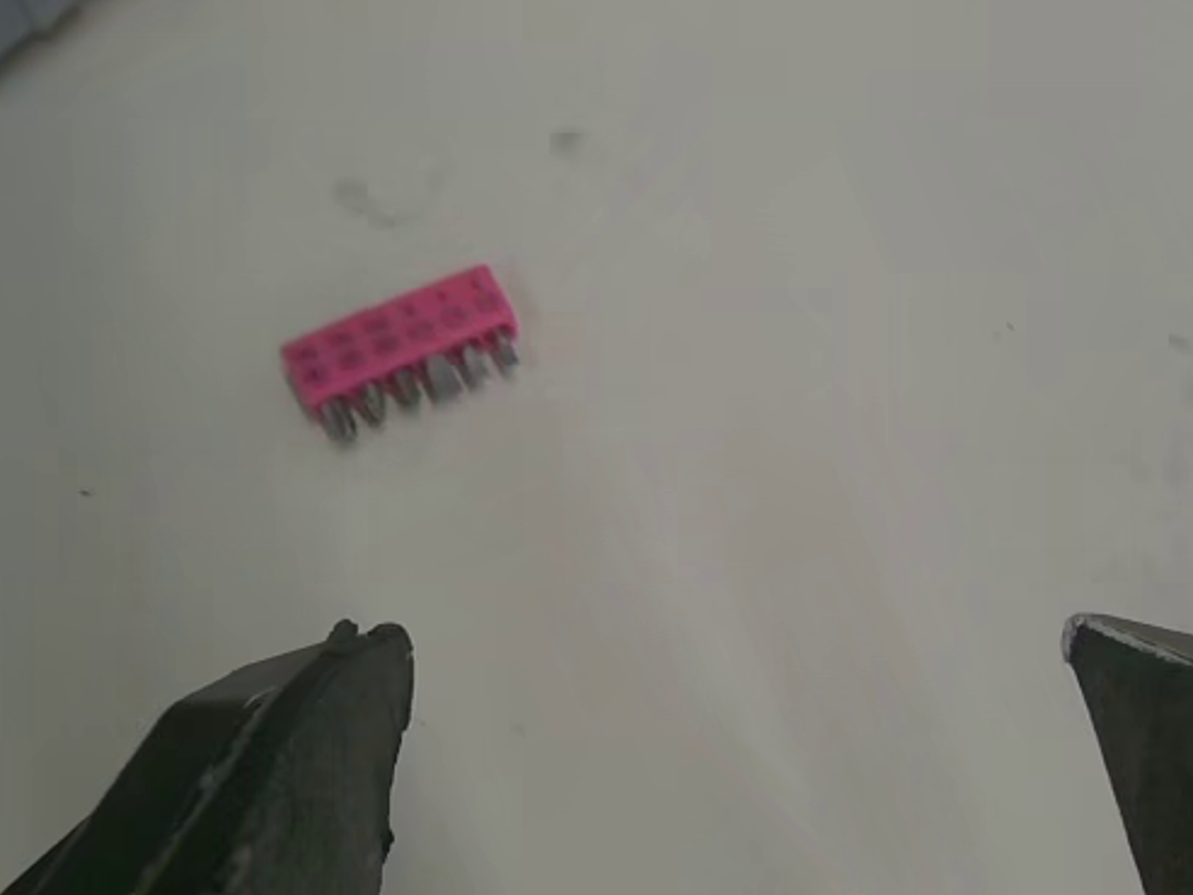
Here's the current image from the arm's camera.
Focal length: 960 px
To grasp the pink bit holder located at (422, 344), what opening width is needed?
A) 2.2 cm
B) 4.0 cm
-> A
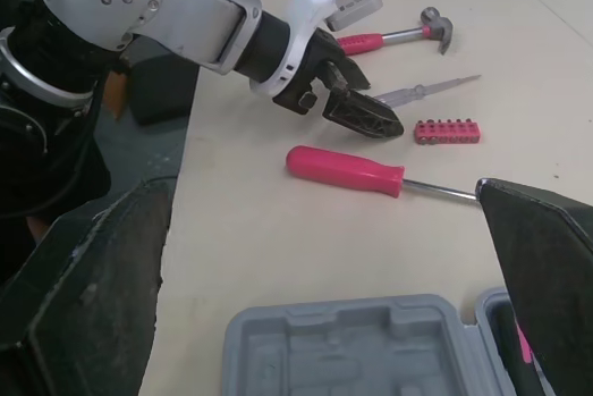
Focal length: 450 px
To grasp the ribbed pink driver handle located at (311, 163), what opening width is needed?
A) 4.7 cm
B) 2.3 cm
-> B
